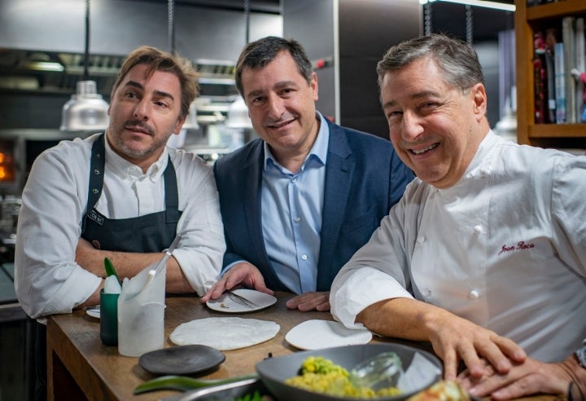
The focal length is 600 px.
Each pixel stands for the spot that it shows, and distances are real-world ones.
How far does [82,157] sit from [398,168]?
1.21m

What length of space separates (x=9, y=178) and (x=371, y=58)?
4113 mm

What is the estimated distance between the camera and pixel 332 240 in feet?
7.56

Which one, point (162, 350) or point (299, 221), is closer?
point (162, 350)

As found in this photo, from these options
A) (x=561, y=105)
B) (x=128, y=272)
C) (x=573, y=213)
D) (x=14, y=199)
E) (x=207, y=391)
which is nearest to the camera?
(x=207, y=391)

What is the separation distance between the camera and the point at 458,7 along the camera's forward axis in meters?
7.08

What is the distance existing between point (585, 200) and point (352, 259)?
707 mm

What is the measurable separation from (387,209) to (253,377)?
1291 mm

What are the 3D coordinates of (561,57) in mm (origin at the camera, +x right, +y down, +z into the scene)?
(1095, -581, 2438)

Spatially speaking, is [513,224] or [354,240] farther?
[354,240]

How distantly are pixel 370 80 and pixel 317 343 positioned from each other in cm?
322

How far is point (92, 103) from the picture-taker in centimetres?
382

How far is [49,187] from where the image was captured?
2.06 meters

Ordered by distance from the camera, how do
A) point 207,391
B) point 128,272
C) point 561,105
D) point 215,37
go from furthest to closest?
point 215,37
point 561,105
point 128,272
point 207,391

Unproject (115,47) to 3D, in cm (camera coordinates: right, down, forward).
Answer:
(-177, -153, 599)

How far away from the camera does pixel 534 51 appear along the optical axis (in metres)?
2.56

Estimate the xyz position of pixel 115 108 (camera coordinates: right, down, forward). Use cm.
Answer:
(-69, -36, 233)

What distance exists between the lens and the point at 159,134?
2.32m

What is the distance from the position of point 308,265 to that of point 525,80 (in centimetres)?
122

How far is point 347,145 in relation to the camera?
2451 mm

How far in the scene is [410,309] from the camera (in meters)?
1.51

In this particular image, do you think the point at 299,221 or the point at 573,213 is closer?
the point at 573,213

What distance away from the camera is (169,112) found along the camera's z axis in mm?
2387
